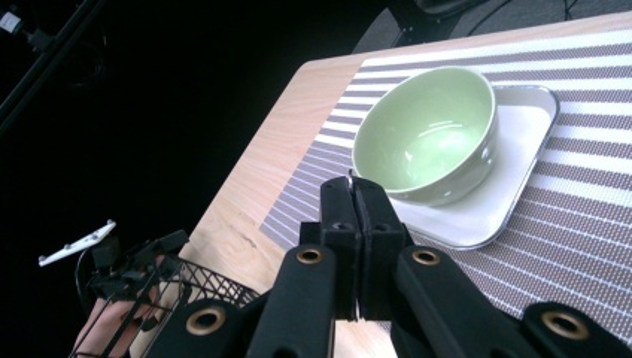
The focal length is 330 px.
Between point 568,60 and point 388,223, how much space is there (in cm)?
30.0

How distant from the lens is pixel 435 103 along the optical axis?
298mm

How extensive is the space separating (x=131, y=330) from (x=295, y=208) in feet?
0.99

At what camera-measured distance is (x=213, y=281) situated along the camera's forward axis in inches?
18.47

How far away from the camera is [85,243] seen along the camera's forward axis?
425 mm

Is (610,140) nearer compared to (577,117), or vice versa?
(610,140)

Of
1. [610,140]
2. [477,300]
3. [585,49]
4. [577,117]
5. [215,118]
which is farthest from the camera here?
[215,118]

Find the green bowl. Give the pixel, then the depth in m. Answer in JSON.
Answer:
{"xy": [428, 134], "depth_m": 0.312}

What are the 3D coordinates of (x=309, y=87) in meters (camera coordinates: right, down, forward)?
(-0.011, -0.164, 0.581)

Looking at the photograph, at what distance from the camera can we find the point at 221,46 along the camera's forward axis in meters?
1.16

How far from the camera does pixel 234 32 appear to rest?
1184mm

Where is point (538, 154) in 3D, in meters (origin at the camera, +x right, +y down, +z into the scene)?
(0.166, -0.018, 0.239)

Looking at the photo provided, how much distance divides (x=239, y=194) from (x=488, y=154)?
16.25 inches

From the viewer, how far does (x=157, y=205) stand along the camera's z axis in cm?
113.9

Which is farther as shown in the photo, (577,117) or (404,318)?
(577,117)

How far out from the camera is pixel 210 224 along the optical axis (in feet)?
1.86

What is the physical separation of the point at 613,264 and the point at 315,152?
0.34 metres

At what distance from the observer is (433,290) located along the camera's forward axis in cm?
6.1
